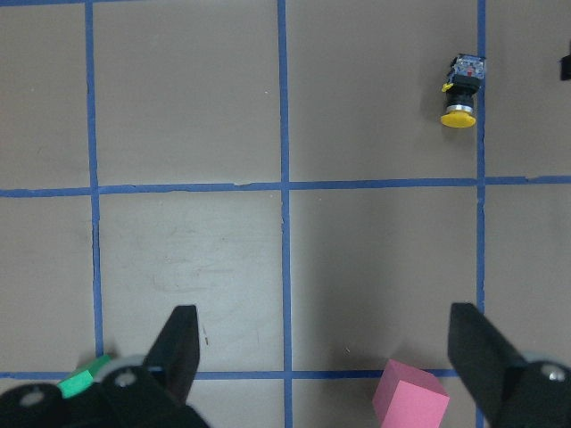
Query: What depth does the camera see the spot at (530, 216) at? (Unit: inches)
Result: 20.0 inches
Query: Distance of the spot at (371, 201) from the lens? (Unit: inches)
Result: 20.2 inches
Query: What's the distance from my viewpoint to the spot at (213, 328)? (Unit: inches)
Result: 20.6 inches
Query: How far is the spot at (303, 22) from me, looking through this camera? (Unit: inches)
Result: 19.9 inches
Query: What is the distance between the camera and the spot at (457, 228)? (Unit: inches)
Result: 20.1 inches
